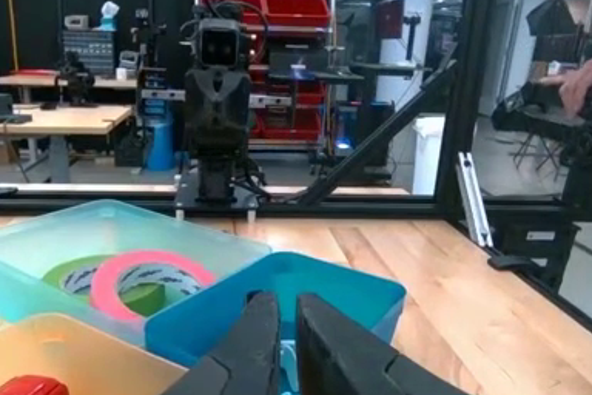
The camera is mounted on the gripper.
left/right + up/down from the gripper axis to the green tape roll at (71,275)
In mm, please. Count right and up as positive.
-187, -159
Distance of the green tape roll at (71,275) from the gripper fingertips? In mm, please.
439
